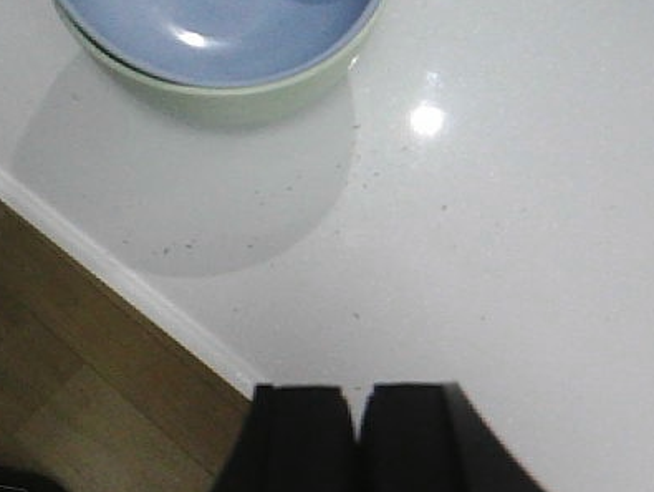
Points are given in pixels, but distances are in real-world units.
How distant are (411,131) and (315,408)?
262 mm

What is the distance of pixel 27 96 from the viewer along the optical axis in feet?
1.166

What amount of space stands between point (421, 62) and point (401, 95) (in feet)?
0.068

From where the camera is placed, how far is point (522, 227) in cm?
34.0

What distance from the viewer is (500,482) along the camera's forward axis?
90mm

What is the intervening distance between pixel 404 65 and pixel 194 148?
10.3 centimetres

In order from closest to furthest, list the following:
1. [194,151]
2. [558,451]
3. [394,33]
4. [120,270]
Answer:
[558,451] < [120,270] < [194,151] < [394,33]

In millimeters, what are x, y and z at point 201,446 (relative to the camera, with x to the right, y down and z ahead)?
(-162, 258, 1063)

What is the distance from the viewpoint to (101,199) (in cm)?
33.7

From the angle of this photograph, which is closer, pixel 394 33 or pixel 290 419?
pixel 290 419

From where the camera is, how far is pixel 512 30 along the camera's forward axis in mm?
381

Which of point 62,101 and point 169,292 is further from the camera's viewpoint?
point 62,101

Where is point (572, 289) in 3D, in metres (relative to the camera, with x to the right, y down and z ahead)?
(0.099, 0.017, 0.329)

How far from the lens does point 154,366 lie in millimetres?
1101

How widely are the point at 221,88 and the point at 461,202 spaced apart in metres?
0.114

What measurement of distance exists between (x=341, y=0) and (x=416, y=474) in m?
0.277

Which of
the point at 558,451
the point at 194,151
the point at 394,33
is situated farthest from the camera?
the point at 394,33

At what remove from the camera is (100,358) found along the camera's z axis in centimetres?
110.3

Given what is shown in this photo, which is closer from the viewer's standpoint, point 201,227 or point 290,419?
point 290,419

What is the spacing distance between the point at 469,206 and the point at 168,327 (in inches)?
5.24

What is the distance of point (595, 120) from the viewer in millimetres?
362

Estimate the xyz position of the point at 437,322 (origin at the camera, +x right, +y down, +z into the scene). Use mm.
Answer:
(44, 30, 322)

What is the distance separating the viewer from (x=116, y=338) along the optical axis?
3.656ft
